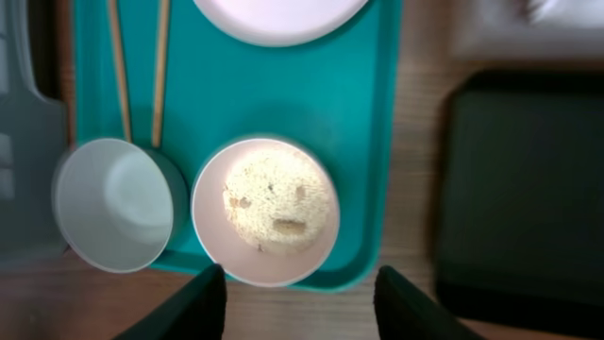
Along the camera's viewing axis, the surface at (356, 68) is 10.6 inches out.
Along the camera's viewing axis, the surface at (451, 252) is 10.6 inches out.
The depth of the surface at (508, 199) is 10.1 inches.
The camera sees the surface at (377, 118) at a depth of 10.4 inches.
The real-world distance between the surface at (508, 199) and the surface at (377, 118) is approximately 5.1 inches.
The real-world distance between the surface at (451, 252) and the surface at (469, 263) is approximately 0.7 inches.
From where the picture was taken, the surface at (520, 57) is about 9.6 inches away.
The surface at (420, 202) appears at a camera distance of 10.7 inches.
